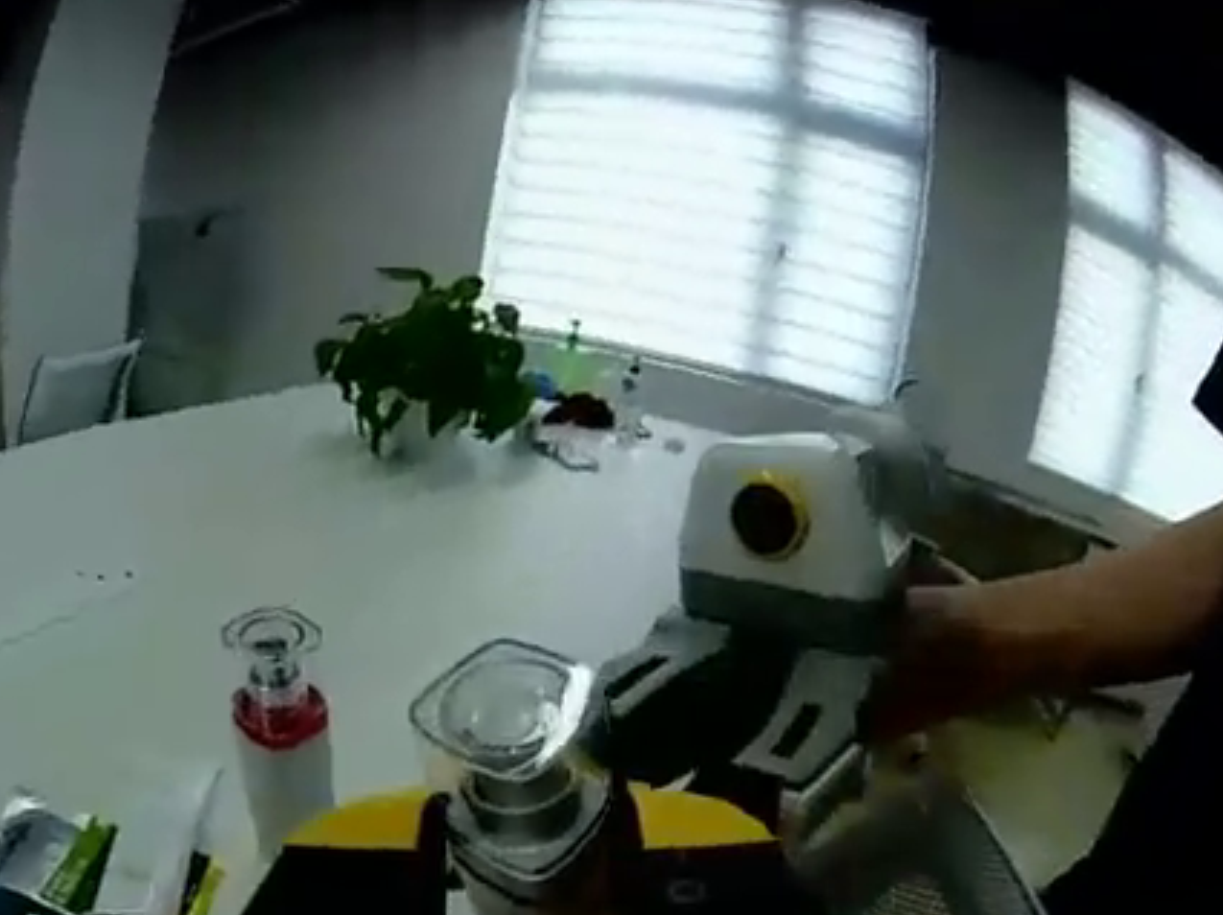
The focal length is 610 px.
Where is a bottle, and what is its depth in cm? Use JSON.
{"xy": [277, 709], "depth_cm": 24.0}
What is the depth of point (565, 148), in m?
2.255
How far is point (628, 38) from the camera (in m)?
2.021
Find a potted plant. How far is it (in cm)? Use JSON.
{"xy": [433, 369], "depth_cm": 94.6}
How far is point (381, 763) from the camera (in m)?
0.394
